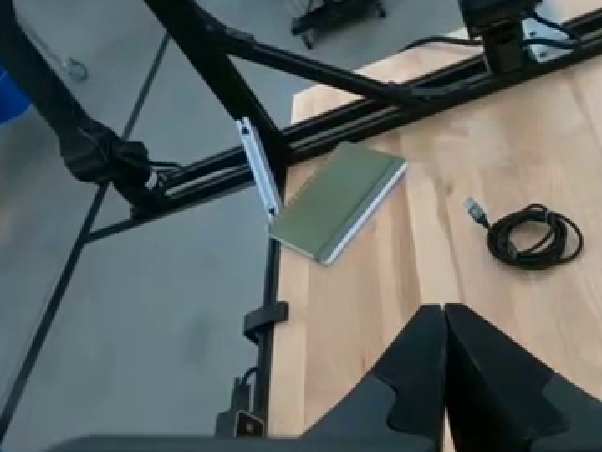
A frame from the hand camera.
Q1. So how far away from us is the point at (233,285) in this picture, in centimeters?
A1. Roughly 205.8 centimeters.

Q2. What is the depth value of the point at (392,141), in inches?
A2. Roughly 30.0 inches.

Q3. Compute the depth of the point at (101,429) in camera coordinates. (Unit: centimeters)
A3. Roughly 192.2 centimeters.

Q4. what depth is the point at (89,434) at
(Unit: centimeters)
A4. Roughly 193.0 centimeters.

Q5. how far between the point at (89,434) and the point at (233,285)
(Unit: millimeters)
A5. Roughly 678 millimeters.

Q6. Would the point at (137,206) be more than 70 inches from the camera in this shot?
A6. Nope.

